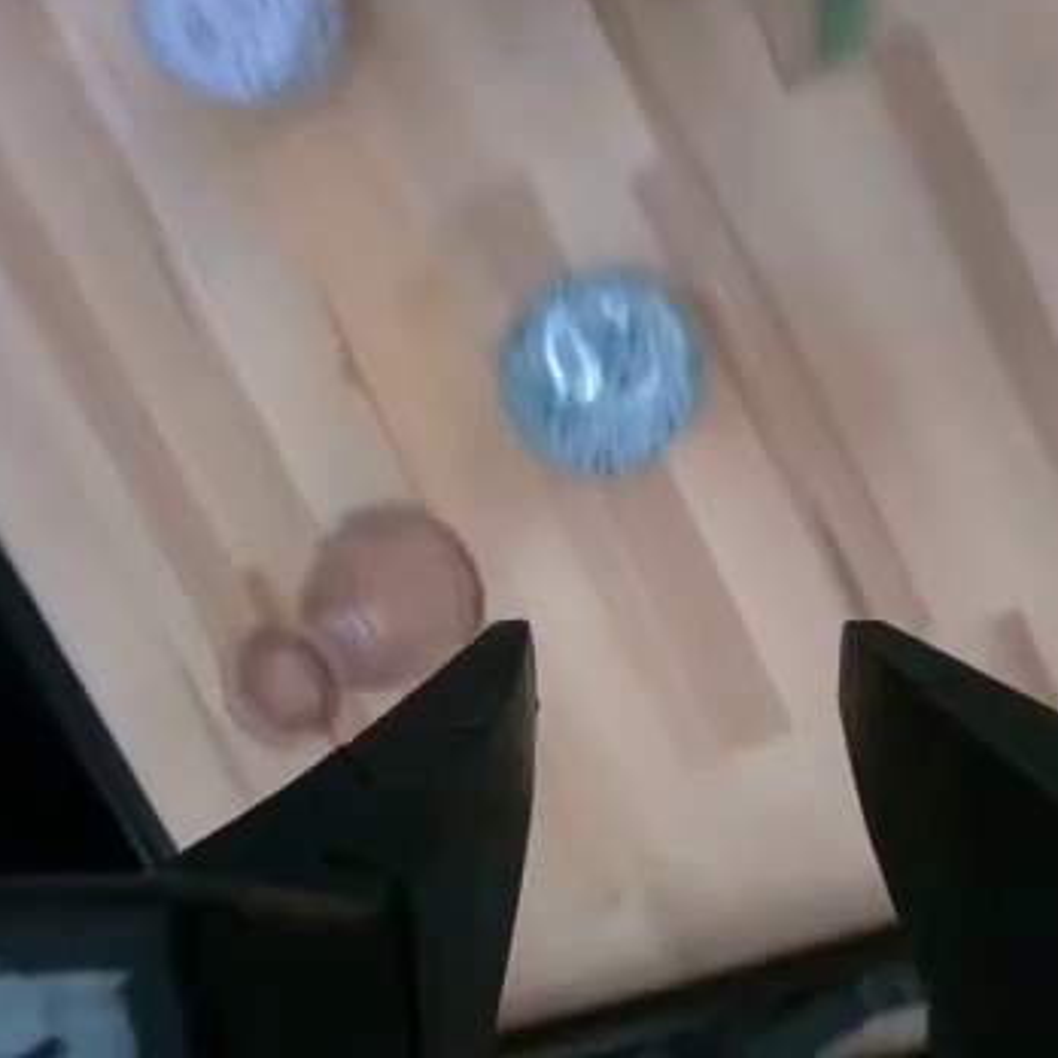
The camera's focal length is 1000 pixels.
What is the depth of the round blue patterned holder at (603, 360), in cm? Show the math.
Real span ~ 6.3 cm
Opposite edges: (528, 446), (674, 299)
Span in the image = sqrt((674 - 528)**2 + (446 - 299)**2) = 207 px
Distance = focal length * real span / span in the image = 1000 * 6.3 / 207 = 30.4 cm
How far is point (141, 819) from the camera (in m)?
0.423
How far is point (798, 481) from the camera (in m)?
0.334
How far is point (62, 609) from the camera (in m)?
0.408
